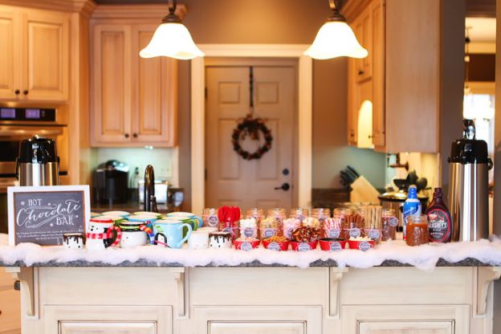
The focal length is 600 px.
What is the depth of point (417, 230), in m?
2.416
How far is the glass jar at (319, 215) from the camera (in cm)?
260.5
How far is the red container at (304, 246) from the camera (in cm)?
236.5
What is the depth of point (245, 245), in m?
2.375
